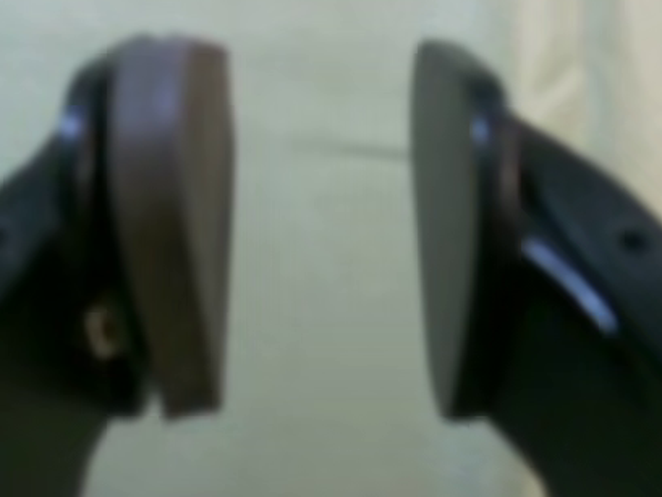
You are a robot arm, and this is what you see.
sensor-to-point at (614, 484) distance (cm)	8
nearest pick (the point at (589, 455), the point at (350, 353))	point at (589, 455)
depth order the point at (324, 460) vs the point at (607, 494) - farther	point at (324, 460)
